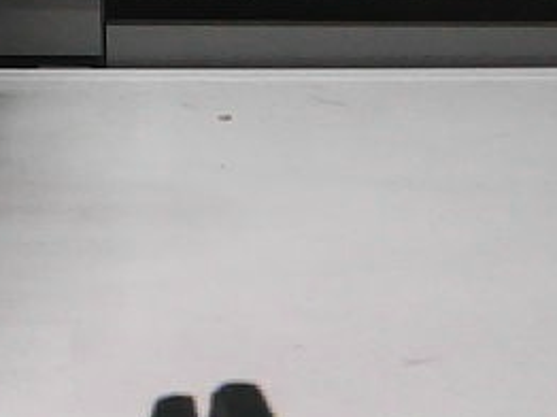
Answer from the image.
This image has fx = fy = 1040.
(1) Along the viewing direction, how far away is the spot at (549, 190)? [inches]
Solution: 23.7 in.
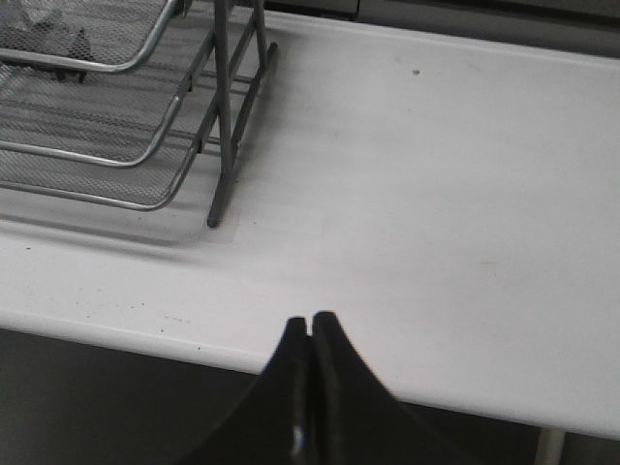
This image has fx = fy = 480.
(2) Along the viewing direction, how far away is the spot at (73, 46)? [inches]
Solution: 12.1 in.
